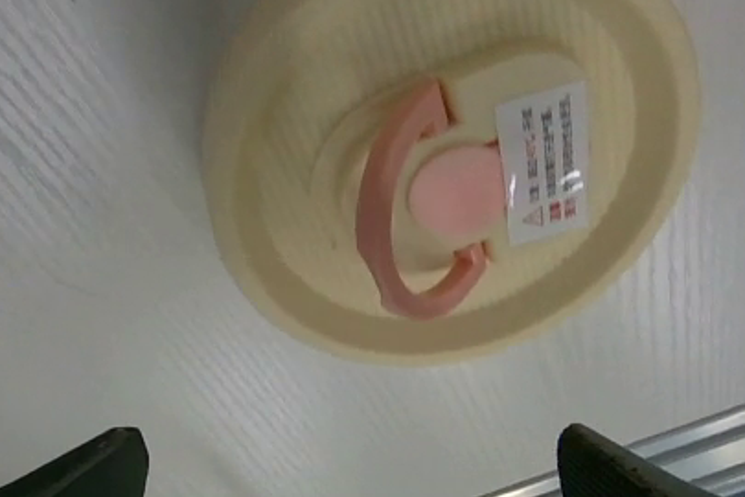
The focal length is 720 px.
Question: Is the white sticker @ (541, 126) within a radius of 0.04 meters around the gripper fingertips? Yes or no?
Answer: No

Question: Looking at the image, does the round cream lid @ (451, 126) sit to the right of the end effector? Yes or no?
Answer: Yes

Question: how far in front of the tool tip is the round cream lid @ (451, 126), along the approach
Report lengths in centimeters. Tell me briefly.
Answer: To be level with the round cream lid @ (451, 126), the gripper must still advance 5.5 centimeters.

